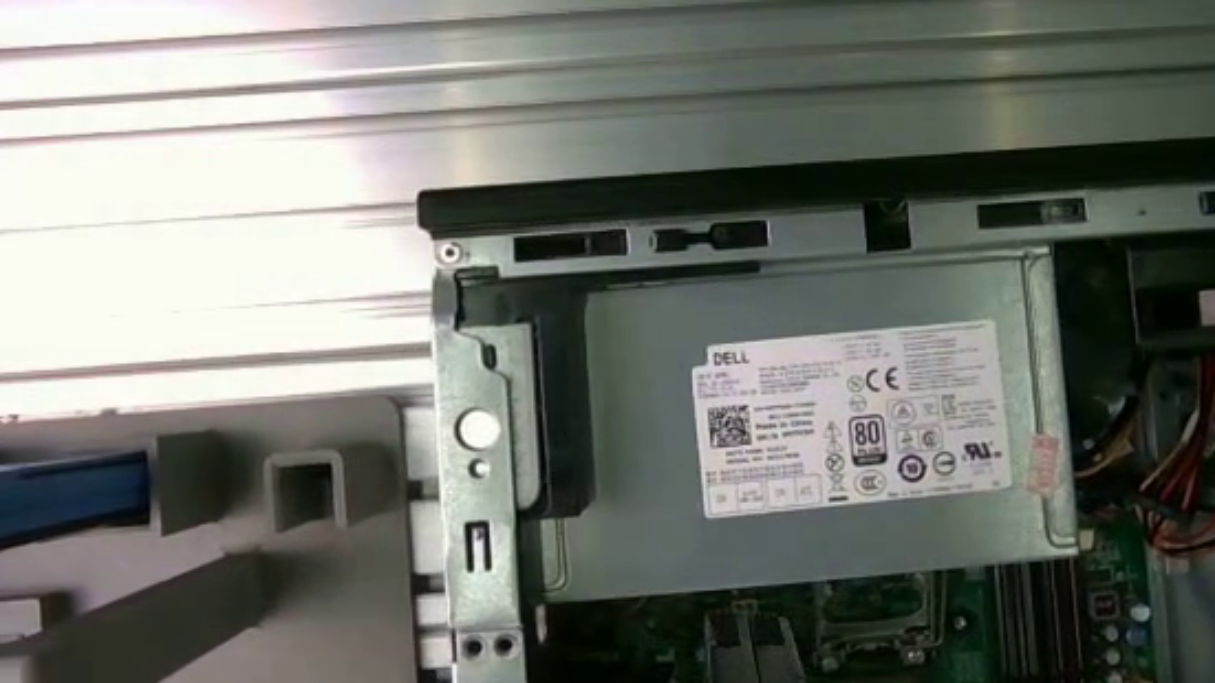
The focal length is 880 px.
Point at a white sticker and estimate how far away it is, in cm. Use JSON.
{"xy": [865, 417], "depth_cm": 21.7}
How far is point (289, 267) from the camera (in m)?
0.373
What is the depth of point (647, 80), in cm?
38.1
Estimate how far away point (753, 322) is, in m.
0.217
